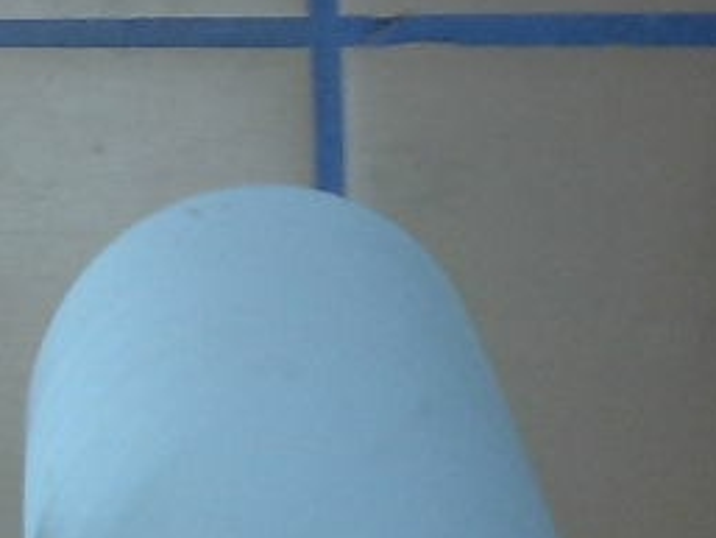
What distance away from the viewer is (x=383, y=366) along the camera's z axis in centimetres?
14.4

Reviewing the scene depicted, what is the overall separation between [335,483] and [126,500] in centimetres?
2.2

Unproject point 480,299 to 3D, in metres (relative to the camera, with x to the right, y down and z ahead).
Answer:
(0.039, 0.009, 0.424)

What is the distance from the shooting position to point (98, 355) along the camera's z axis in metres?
0.15

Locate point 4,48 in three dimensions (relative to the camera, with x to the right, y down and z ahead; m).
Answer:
(-0.121, -0.075, 0.432)

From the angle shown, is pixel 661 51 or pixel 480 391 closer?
pixel 480 391

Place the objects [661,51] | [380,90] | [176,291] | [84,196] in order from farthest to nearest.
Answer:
[84,196]
[380,90]
[661,51]
[176,291]

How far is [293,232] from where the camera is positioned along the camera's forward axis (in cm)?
16.6

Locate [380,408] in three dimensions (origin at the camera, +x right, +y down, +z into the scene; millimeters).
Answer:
(2, 14, 138)

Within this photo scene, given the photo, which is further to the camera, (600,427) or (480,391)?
(600,427)

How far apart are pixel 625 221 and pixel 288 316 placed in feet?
0.88

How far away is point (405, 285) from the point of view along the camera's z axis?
0.537 feet

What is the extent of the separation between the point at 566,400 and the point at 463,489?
0.30m

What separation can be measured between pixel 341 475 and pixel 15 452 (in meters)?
0.40

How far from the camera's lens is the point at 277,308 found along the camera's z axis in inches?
5.94

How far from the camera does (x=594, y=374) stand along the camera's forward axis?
42.5 centimetres

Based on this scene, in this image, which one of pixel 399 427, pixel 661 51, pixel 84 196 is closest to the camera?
pixel 399 427

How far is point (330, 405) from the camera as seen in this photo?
5.36 inches

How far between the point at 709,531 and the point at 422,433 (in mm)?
324

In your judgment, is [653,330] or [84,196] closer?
[653,330]

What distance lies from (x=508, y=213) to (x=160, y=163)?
117 mm

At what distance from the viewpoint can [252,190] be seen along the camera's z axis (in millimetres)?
176

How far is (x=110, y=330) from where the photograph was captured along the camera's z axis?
0.519 feet
